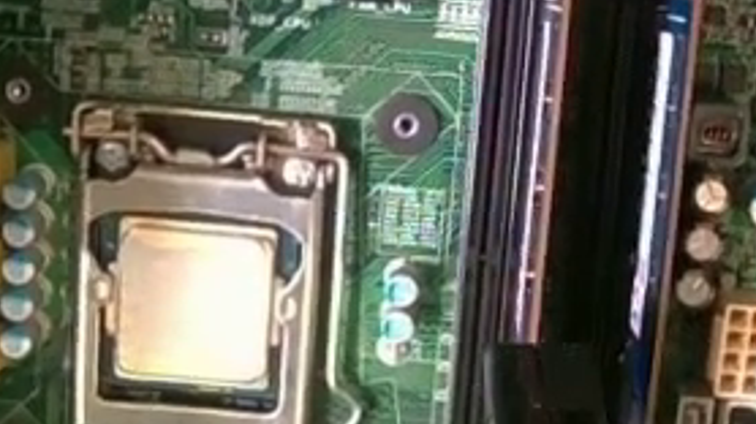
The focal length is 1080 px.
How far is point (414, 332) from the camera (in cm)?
21.2
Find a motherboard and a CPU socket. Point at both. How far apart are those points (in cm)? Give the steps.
Motherboard: pixel (47, 178), depth ≈ 20.7 cm
CPU socket: pixel (216, 210), depth ≈ 20.4 cm
Gap across the image ≈ 3.4 cm
Depth gap = 20.7 − 20.4 = 0.3 cm
Total distance = √(gap across the image² + depth gap²) = √(3.4² + 0.3²) = 3.4 cm
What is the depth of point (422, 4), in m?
0.205
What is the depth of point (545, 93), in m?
0.193
